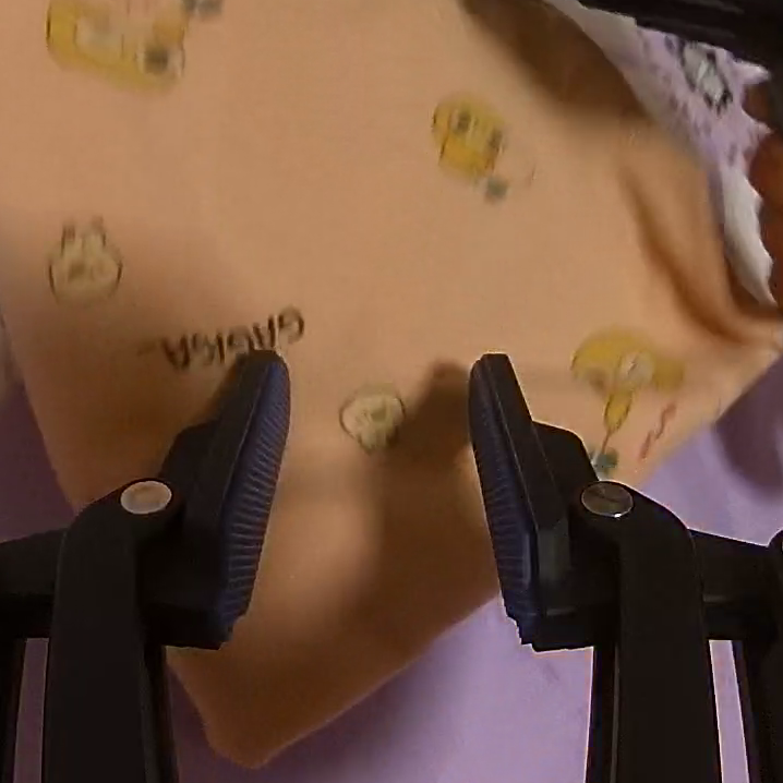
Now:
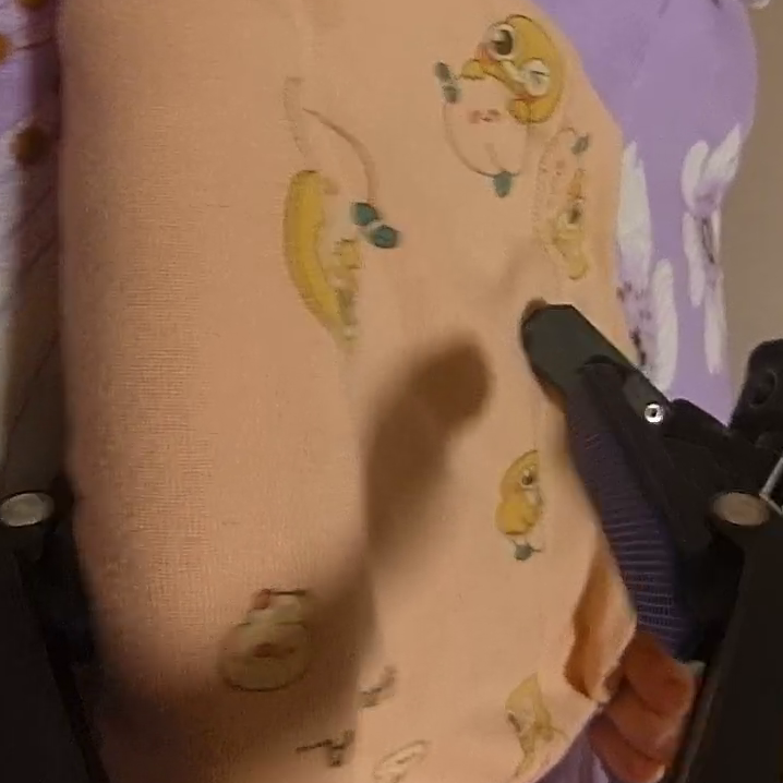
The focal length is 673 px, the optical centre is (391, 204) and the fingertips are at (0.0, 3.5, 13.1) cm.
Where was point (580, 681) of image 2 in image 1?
[710, 321]
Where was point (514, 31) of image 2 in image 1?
out of view
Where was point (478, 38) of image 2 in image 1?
out of view
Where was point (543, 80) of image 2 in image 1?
out of view
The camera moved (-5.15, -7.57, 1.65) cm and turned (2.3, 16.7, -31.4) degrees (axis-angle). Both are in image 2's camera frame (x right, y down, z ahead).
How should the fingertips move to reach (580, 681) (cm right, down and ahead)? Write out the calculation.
Match in image 1: (710, 321)
Lens distortion: too large to triangulate
Depth by eye ≈ 15.7 cm
Right of the camera ≈ 5.6 cm
Down from the camera ≈ 14.1 cm
Offset = (right, down, depth) − fingertips = (5.6, 14.1, 15.7) − (0.0, 3.5, 13.1) = (5.6, 10.6, 2.6) cm
Would closing now pinch that exact spot? no
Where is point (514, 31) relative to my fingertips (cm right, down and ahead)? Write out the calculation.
Match in image 1: out of view, so can't triangulate
Depth by eye ≈ 17.4 cm
Right of the camera ≈ 3.3 cm
Down from the camera ≈ -4.7 cm
Offset = (right, down, depth) − fingertips = (3.3, -4.7, 17.4) − (0.0, 3.5, 13.1) = (3.3, -8.2, 4.3) cm
Would closing now pinch that exact spot? no
